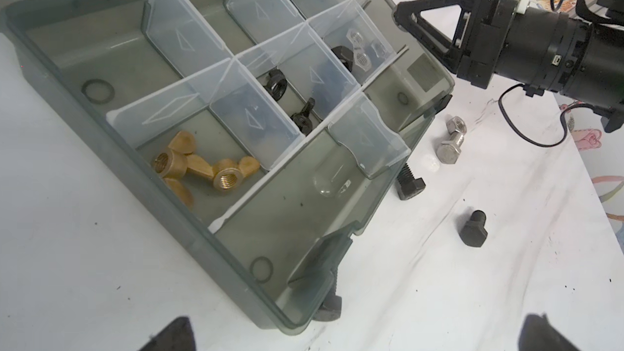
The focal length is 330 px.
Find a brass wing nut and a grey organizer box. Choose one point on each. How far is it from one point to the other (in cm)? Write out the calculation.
Brass wing nut: at (178, 160), depth ≈ 19.3 cm
Grey organizer box: at (178, 37), depth ≈ 21.1 cm
Difference across the image ≈ 7.3 cm
Depth difference = 21.1 − 19.3 = 1.8 cm
Total distance = √(difference across the image² + depth difference²) = √(7.3² + 1.8²) = 7.5 cm
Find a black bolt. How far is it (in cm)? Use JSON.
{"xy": [473, 232], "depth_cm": 34.1}
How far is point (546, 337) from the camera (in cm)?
8.3
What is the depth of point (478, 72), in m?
0.275
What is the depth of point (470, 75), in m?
0.280
